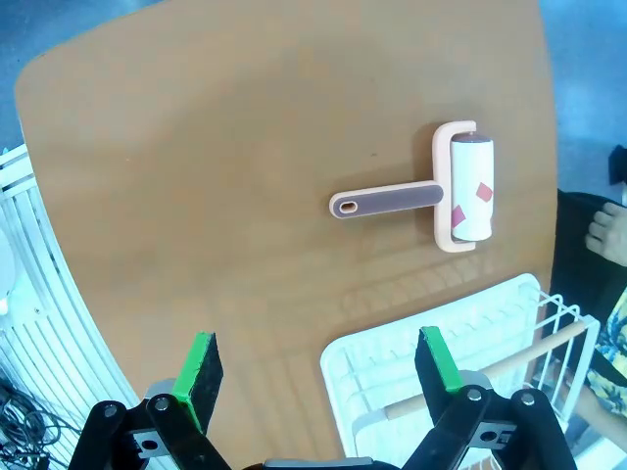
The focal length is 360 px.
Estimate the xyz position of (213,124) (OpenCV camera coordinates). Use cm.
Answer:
(-8.9, -10.4, 30.0)

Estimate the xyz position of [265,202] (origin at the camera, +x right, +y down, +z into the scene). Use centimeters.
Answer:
(-4.5, -3.6, 33.3)

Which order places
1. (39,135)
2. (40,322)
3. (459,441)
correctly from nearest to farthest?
(459,441) → (39,135) → (40,322)

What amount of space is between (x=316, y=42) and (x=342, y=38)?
2.5cm

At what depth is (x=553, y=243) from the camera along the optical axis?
41.8 centimetres

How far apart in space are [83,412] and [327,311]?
49.0cm

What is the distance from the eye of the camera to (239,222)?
33.5 centimetres

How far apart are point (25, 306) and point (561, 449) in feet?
1.974

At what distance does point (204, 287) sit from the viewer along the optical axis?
0.351 m

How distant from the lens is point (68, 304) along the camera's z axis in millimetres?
417

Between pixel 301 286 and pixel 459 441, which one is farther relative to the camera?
pixel 301 286

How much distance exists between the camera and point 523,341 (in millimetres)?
466

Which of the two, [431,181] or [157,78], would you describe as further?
[431,181]

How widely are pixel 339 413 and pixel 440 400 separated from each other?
37.3 centimetres

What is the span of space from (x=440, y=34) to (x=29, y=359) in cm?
73.7

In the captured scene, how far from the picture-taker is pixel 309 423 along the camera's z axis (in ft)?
1.461

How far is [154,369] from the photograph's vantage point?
375 mm

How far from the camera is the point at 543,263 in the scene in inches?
16.80

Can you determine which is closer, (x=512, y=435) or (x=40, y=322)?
(x=512, y=435)

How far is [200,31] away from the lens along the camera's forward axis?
10.54 inches

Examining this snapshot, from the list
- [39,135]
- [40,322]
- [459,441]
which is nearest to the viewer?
[459,441]

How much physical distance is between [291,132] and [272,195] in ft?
0.201

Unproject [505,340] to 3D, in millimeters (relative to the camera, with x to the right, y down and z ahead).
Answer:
(285, 148, 459)
